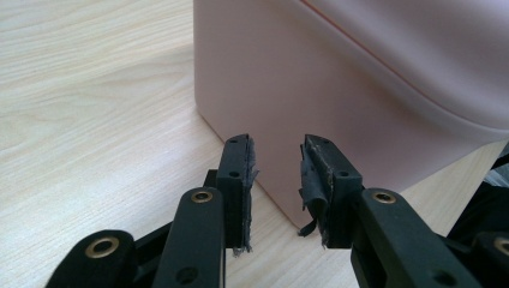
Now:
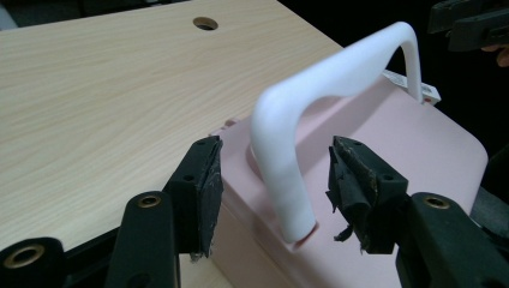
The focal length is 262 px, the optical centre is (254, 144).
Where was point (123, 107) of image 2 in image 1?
out of view
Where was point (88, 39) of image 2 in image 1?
out of view
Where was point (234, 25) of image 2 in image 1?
out of view
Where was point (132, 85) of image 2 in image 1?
out of view
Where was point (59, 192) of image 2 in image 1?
[40, 52]
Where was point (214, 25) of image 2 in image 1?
out of view
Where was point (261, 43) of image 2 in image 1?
out of view
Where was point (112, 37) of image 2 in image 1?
out of view
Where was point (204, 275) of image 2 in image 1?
[205, 149]
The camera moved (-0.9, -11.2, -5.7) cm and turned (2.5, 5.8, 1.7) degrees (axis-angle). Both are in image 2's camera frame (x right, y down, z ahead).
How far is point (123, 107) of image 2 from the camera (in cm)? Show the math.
In image 1: out of view, so can't triangulate
Depth ≈ 34.2 cm
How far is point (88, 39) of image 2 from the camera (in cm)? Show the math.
In image 1: out of view, so can't triangulate
Depth ≈ 40.4 cm
